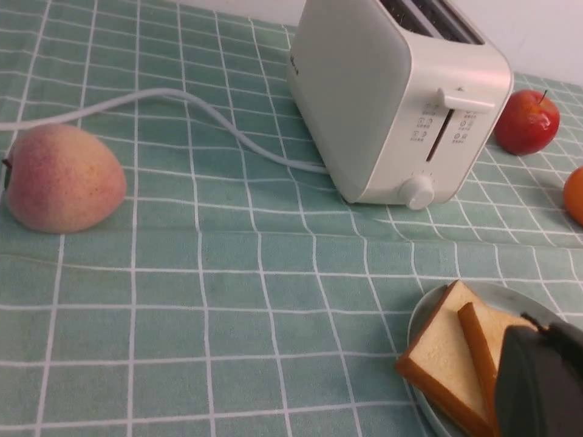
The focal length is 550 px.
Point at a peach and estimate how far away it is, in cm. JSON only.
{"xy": [64, 178], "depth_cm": 35.5}
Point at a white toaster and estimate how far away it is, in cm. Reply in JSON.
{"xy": [382, 103], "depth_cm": 44.1}
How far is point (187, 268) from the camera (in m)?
0.408
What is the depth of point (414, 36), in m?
0.435
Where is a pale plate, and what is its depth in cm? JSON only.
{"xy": [498, 295], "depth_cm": 49.3}
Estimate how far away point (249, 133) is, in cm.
56.3
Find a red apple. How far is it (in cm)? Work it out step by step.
Location: (528, 123)
Endpoints: (513, 154), (546, 91)
Size in pixels = sqrt((546 - 513)**2 + (154 - 91)**2) = 71 px
True size ~ 8.6 cm
Distance = focal length * true size / size in pixels = 550 * 8.6 / 71 = 66.6 cm
